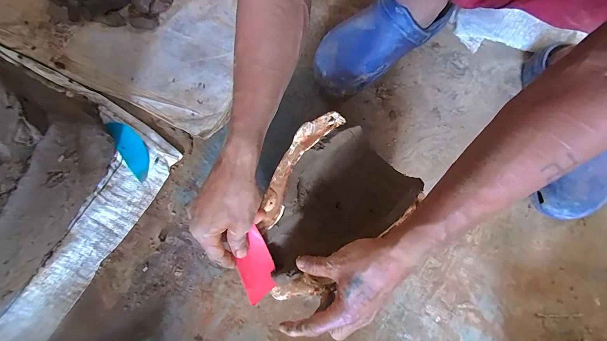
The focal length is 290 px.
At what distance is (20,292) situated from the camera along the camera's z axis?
42.9cm

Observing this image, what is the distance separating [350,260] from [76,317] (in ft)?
1.342

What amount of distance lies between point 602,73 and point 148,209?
1.782 ft

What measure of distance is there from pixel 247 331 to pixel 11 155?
0.350m

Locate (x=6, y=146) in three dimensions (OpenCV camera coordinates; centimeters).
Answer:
(-29.6, -2.4, 29.3)

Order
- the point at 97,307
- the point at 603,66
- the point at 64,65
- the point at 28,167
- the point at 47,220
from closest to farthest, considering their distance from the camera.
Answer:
the point at 603,66 < the point at 28,167 < the point at 47,220 < the point at 97,307 < the point at 64,65

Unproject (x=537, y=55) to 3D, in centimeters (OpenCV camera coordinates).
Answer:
(38.2, -18.8, 48.0)

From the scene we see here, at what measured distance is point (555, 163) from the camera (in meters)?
0.240

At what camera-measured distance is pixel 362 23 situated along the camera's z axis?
17.93 inches

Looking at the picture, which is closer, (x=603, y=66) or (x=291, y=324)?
(x=603, y=66)

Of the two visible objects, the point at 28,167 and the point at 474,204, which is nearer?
the point at 474,204

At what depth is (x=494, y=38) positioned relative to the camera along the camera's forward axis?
49.5 cm

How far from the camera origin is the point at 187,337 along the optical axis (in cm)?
41.9

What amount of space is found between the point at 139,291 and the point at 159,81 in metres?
0.338

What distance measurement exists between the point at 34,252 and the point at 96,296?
10.1cm

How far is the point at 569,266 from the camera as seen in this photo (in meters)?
0.437

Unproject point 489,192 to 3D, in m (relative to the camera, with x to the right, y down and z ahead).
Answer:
(0.164, 0.020, 0.259)

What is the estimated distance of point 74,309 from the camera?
42.5cm

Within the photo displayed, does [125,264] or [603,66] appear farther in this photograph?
[125,264]

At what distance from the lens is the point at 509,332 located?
415 millimetres

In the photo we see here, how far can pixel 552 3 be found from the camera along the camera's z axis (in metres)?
0.366

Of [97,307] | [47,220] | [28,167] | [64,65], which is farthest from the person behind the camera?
[64,65]

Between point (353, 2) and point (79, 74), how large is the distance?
1.638 feet
